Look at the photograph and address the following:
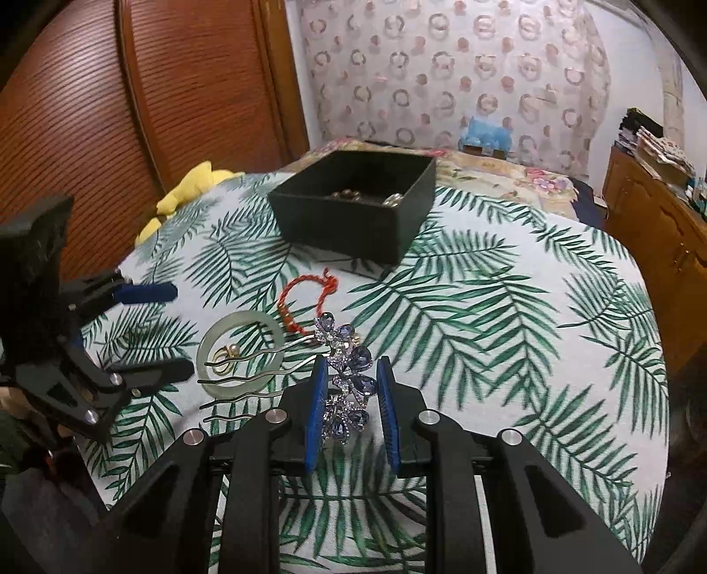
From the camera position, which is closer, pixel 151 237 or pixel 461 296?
pixel 461 296

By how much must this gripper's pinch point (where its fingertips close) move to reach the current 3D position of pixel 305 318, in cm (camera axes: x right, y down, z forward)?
(-3.6, -2.2, 7.1)

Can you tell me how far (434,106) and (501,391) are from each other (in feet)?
6.834

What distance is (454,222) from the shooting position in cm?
26.1

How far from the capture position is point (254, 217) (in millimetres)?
328

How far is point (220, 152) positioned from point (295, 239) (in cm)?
103.1

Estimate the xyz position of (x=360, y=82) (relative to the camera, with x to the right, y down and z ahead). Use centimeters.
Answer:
(6.3, -165.9, 161.5)

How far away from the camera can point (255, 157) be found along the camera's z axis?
1.138 meters

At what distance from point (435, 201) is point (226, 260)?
24.5cm

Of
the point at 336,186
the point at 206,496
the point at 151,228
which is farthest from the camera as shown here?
the point at 151,228

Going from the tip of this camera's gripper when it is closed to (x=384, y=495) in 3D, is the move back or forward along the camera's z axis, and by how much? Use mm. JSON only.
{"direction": "back", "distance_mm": 18}

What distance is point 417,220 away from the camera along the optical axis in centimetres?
23.7

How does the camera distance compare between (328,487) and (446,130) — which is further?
(446,130)

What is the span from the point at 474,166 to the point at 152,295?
1.301 meters

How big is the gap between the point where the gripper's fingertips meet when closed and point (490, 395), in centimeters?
8.4

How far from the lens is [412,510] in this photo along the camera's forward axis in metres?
0.103

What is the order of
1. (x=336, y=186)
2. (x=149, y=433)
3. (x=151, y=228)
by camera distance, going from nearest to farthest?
(x=149, y=433), (x=336, y=186), (x=151, y=228)

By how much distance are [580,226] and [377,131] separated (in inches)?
81.61

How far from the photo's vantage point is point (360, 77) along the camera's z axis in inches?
62.36

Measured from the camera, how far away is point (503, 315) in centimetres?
17.5

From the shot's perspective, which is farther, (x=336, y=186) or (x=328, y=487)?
(x=336, y=186)

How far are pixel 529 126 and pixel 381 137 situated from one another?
116.9 centimetres

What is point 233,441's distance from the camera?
6.9cm

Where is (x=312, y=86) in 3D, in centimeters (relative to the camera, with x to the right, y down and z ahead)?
(-33.7, -178.6, 177.4)

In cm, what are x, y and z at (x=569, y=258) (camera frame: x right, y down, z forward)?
(21.4, -3.9, 20.4)

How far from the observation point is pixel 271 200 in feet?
0.773

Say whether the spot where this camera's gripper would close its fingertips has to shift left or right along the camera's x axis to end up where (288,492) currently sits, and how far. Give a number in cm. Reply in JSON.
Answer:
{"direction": "left", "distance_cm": 3.6}
